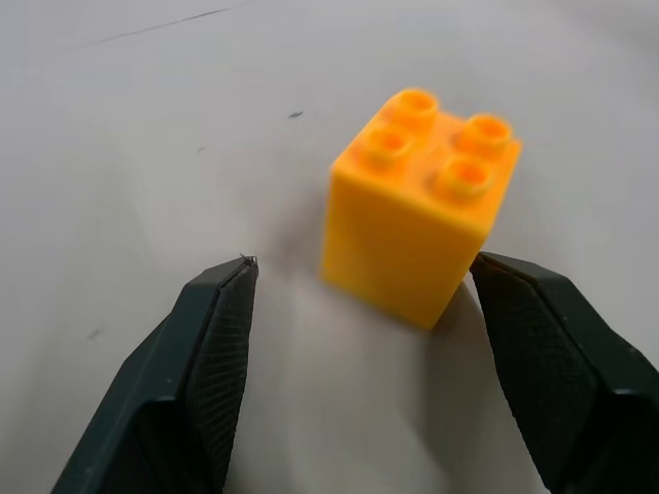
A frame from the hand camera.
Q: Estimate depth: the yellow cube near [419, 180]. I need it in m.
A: Approximately 0.079 metres.
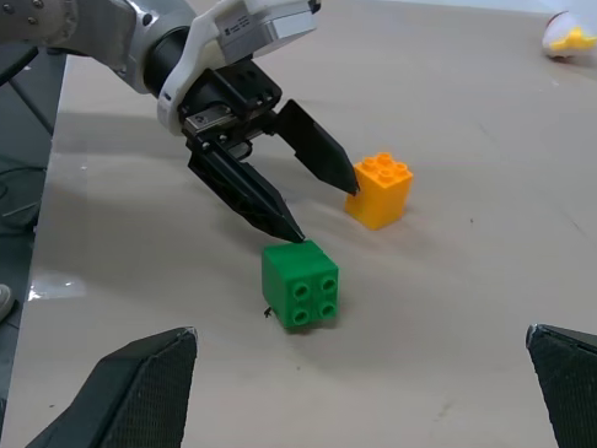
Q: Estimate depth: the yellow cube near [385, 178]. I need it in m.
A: Approximately 0.306 metres.
